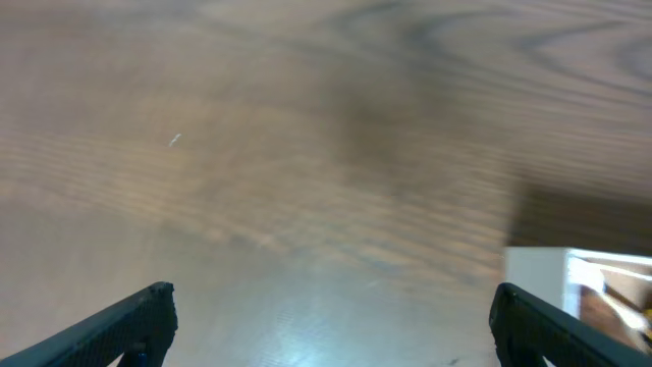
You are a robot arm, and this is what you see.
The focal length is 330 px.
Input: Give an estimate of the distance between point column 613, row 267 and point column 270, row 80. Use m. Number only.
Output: 0.374
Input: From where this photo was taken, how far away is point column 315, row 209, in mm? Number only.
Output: 328
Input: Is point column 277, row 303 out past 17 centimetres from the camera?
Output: yep
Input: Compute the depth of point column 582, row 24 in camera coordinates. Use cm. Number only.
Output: 33.7
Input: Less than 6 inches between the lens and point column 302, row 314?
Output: nope
